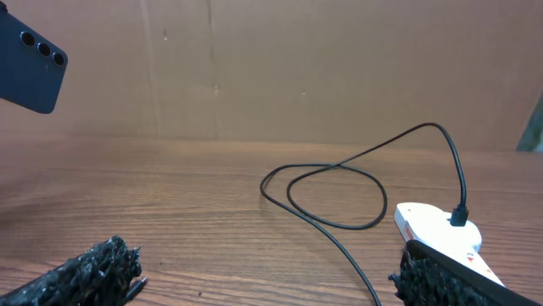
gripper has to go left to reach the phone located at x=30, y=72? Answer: yep
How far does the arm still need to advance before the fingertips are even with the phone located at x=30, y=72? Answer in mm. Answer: ~209 mm
